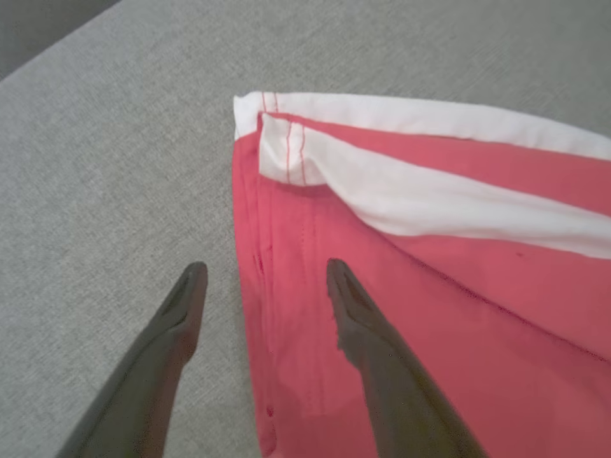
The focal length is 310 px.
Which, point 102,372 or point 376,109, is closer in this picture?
point 102,372

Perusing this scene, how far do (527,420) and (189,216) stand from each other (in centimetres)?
15.9

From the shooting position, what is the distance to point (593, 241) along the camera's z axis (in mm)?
139

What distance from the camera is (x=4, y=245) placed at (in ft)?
0.36

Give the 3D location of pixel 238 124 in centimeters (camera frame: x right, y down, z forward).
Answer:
(-2.9, -4.5, 13.3)

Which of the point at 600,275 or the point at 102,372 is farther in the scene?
the point at 600,275

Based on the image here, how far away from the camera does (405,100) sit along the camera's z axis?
14.7 cm

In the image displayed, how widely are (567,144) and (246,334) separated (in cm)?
16.6

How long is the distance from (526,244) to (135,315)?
163 mm

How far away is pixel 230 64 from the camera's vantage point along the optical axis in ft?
0.45

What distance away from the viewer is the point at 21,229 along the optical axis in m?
0.11

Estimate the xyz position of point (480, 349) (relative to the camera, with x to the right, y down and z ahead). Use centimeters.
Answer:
(7.0, 4.9, 13.1)

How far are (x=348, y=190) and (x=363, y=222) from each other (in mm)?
16

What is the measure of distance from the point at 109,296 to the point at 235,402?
0.218ft

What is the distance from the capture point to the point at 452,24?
0.16 m

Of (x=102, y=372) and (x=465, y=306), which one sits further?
(x=465, y=306)

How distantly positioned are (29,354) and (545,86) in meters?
0.26

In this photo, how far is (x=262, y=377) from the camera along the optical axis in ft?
0.38

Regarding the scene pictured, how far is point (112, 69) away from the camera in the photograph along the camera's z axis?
0.13 m

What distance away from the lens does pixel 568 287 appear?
137 mm

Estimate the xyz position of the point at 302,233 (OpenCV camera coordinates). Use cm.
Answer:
(-0.1, 0.2, 12.8)
